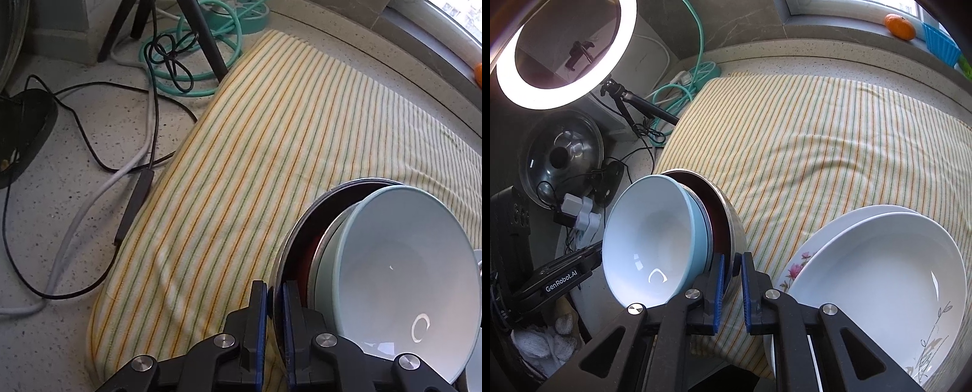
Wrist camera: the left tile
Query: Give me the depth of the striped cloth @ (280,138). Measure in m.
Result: 0.241 m
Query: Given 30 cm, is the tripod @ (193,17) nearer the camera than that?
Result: yes
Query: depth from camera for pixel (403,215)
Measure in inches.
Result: 4.8 in
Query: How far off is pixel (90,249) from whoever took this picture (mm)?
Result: 202 mm
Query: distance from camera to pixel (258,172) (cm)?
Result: 22.4 cm
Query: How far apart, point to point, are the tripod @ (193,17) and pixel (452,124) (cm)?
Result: 49.8 cm
